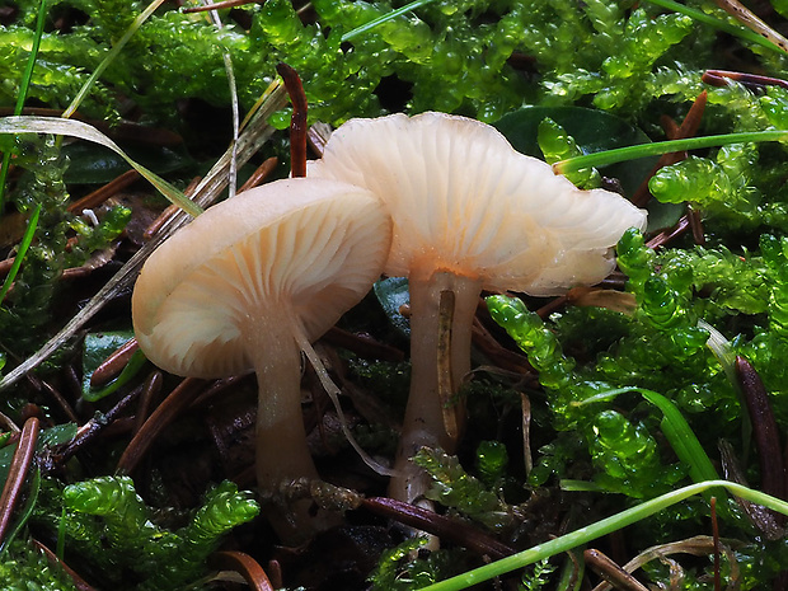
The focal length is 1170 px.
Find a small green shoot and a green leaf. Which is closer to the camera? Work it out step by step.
Small green shoot: pixel (671, 432), depth ≈ 10.1 cm
Green leaf: pixel (582, 134), depth ≈ 12.9 cm
Comparison: 10.1 < 12.9
Answer: small green shoot
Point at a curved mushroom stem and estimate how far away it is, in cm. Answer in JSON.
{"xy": [427, 375], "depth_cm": 11.7}
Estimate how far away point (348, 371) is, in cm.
12.4
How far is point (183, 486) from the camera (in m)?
0.119
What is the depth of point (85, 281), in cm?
13.0
